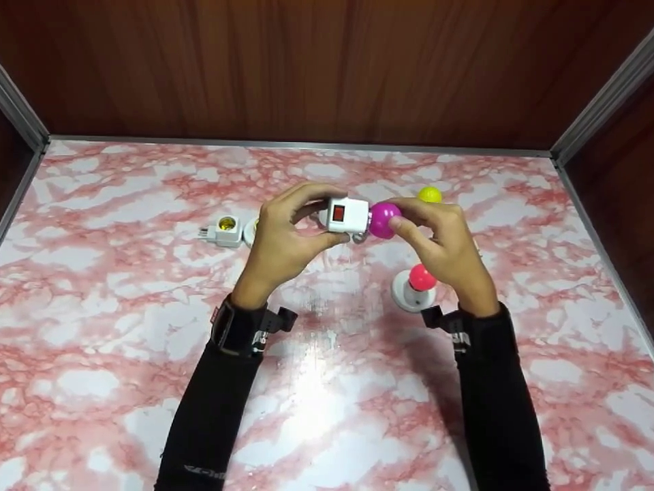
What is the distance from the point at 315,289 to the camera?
0.62 metres

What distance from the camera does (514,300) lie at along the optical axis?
2.132 ft

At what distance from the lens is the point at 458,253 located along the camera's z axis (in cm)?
40.7

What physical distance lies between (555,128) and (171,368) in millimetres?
937

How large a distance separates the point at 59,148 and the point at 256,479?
28.60 inches

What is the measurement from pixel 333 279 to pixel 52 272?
1.552 ft

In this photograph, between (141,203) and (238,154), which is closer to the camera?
(141,203)

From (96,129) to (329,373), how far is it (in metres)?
0.70

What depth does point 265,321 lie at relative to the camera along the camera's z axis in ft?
1.36

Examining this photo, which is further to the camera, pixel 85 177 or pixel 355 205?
pixel 85 177

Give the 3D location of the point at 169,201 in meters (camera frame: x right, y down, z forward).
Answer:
(-0.303, -0.084, 0.674)

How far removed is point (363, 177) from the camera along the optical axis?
764 millimetres

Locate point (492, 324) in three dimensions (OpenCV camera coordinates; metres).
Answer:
(0.190, 0.090, 0.420)

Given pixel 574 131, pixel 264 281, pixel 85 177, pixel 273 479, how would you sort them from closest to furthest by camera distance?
pixel 264 281
pixel 273 479
pixel 85 177
pixel 574 131

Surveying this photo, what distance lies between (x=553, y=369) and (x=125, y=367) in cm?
66.4

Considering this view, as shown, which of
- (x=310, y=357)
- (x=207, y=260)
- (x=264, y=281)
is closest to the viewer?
(x=264, y=281)

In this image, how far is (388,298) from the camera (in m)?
0.62

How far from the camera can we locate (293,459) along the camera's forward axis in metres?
0.48

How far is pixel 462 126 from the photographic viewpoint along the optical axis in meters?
0.83

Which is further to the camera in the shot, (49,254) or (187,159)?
(187,159)

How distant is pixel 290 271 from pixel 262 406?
0.778 feet

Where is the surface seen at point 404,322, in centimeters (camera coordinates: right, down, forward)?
(12.8, 12.7, 60.0)

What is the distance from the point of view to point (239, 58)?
2.168 feet
